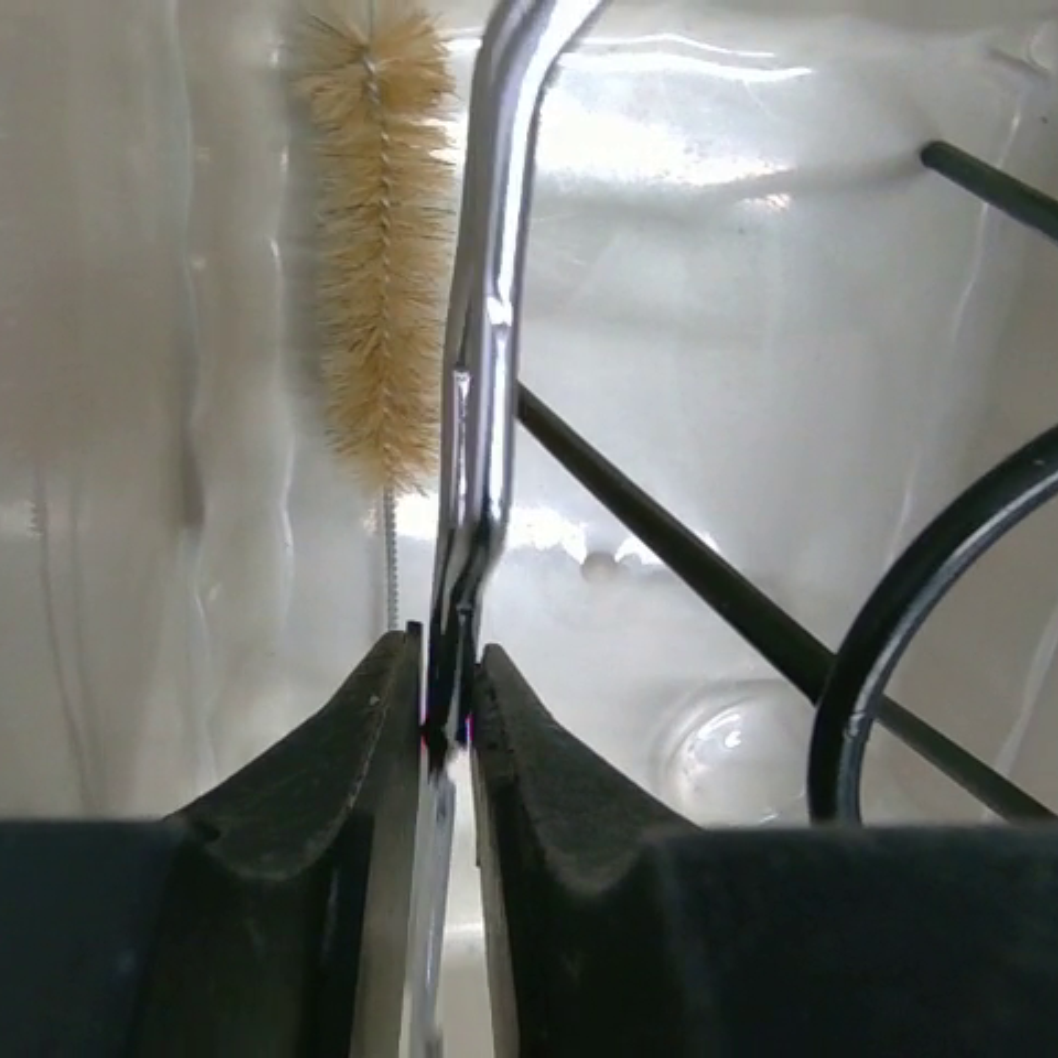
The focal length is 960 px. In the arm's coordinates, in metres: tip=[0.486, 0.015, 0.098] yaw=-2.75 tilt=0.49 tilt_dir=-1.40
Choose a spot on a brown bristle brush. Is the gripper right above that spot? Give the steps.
Brown bristle brush: pixel (373, 71)
Going straight down, the gripper lands at: (408, 496)
Error right in the picture ≈ -0.006 m
Error up in the picture ≈ 0.086 m
Picture right, in the arm's axes = (cos(yaw), sin(yaw)) = (cos(-2.75), sin(-2.75)) = (-0.924, -0.382)
Picture up, in the arm's axes = (-sin(yaw), cos(yaw)) = (0.382, -0.924)
Move = error right × picture right + error up × picture up = -0.006 × (-0.924, -0.382) + 0.086 × (0.382, -0.924) = (0.038, -0.077) m
New position = tip + move = (0.486, 0.015) + (0.038, -0.077) = (0.524, -0.062) m
Distance to move = √(0.038² + (-0.077)²) = 0.086 m
Lined up (within 0.02 m)? 0.086 ≥ 0.02, so no
